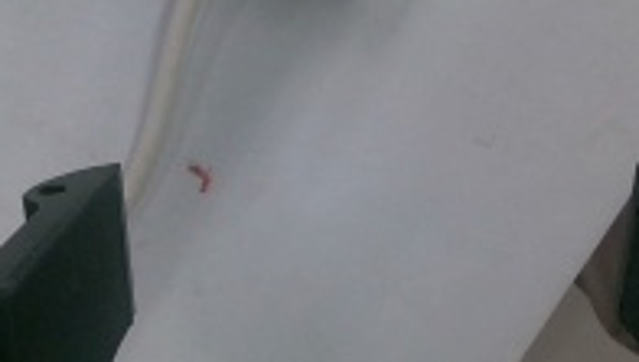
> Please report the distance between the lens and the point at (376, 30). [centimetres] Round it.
24 cm
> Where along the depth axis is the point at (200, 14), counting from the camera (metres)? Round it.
0.24 m
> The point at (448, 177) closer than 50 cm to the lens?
yes
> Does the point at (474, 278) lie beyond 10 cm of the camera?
yes
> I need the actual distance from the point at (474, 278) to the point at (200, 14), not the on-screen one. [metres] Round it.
0.14 m
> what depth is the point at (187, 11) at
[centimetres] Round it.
23 cm
